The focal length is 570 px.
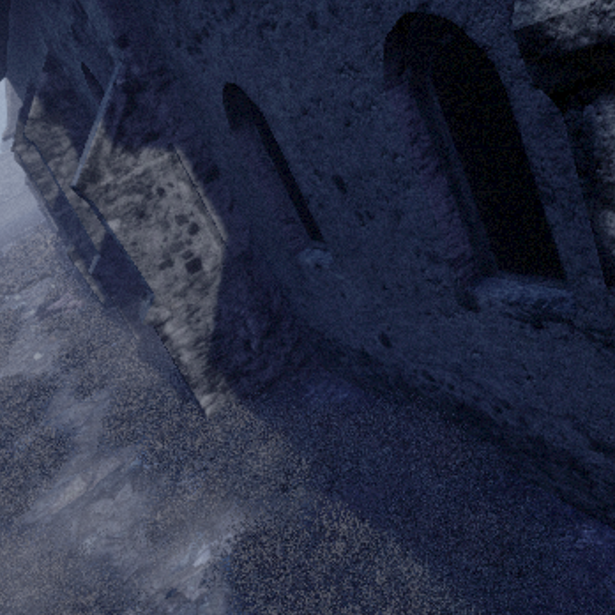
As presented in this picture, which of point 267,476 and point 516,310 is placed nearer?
point 516,310

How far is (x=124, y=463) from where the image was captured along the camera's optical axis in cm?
873

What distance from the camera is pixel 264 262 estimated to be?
25.9 ft

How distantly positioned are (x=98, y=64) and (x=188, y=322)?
3.84 meters

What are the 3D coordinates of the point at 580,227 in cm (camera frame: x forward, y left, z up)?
(307, -149, 44)

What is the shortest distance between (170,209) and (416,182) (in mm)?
4084

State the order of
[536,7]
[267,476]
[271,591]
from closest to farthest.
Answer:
1. [536,7]
2. [271,591]
3. [267,476]

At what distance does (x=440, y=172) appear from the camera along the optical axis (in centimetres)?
404

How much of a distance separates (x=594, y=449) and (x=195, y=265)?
16.8 feet

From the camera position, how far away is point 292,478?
21.6 feet

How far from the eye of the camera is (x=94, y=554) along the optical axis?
7146 mm

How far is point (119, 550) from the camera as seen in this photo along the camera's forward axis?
7009 mm

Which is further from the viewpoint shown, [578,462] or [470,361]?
[470,361]

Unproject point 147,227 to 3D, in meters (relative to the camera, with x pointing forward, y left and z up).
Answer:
(7.11, 2.03, 1.03)

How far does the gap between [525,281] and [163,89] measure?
16.5 feet

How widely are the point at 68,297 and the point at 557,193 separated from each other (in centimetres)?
1890

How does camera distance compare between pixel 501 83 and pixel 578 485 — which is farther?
pixel 578 485

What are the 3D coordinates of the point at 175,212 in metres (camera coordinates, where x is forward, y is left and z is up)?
(7.24, 1.70, 1.24)

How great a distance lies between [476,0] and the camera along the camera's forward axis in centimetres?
275

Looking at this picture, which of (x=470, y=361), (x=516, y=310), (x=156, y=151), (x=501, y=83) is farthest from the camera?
(x=156, y=151)

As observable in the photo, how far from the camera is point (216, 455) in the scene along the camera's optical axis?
7.25 metres

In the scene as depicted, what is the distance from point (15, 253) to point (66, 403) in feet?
95.3

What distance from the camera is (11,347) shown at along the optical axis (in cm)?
1772
